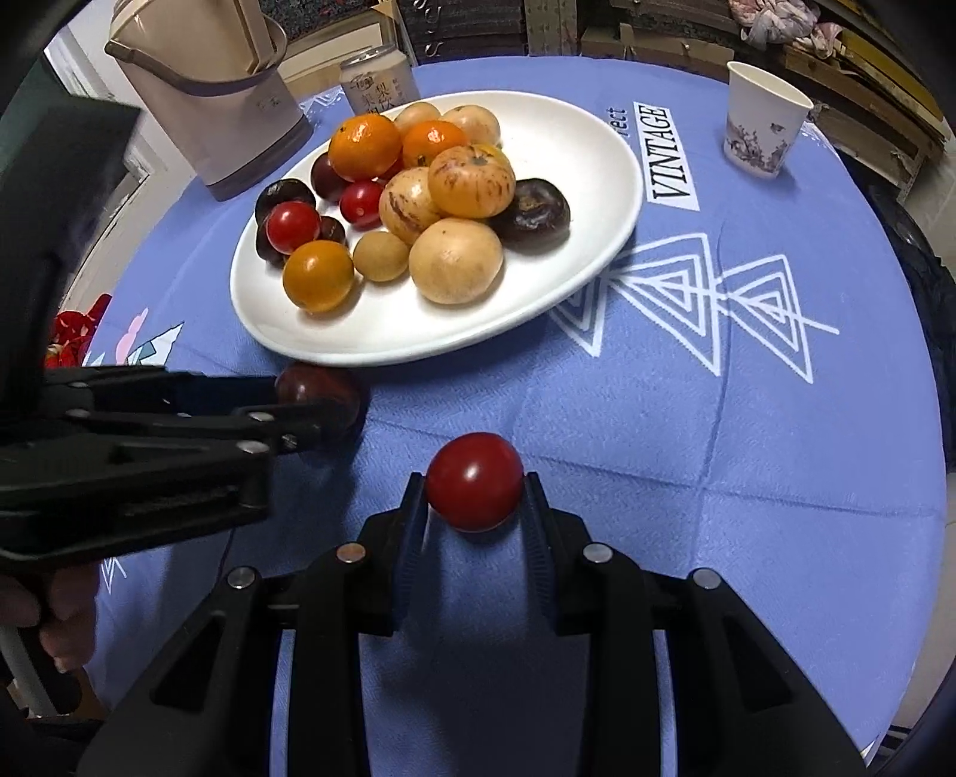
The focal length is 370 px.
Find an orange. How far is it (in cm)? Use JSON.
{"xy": [366, 144], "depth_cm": 17.4}
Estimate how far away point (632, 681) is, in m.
0.040
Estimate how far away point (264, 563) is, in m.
0.150
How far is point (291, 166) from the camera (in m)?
0.312
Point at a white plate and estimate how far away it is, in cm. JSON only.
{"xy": [555, 141], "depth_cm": 20.9}
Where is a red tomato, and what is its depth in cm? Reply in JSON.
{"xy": [476, 476], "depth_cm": 10.8}
